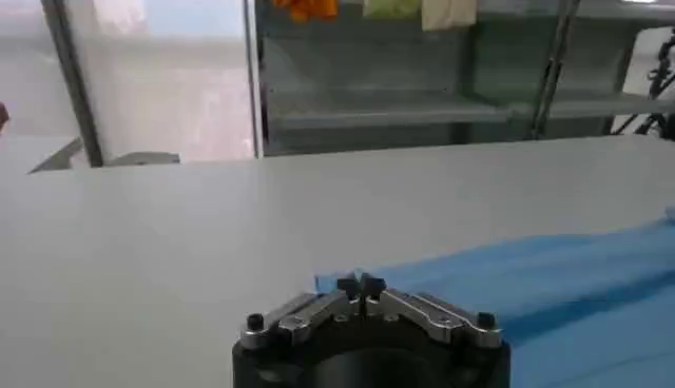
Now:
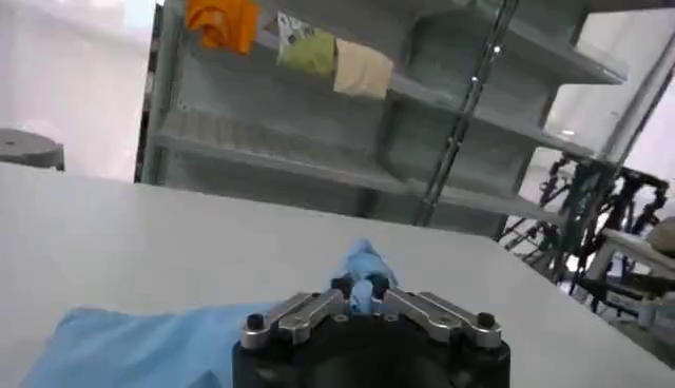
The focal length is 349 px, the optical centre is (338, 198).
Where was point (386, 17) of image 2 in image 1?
out of view
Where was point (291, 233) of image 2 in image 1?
[472, 166]
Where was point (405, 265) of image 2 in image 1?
[592, 171]
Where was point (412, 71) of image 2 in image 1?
out of view
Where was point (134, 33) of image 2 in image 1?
[208, 34]
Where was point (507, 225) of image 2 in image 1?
[614, 126]
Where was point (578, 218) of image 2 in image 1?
out of view
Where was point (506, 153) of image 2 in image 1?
[602, 49]
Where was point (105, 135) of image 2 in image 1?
[206, 138]
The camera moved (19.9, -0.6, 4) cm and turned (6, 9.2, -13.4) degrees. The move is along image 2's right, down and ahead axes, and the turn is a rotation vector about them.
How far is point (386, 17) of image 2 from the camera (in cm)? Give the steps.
In image 1: out of view, so can't triangulate
Estimated depth ≈ 145.5 cm
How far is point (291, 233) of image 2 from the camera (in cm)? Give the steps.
In image 1: (472, 166)
Lens distortion: small
Without the rotation = (472, 166) rotated by (-6, -9.2, 13.4) degrees = (411, 227)
Shift in x = 411 - 291 = 120 px
Pixels from centre = 411 - 338 = 73 px
Depth = (focal length × move right - pixels from centre × move ahead) / shift = (349 × 19.9 - 73 × 4) / 120 = (6945.1 - 292) / 120 = 6653.1 / 120 = 55.4 cm
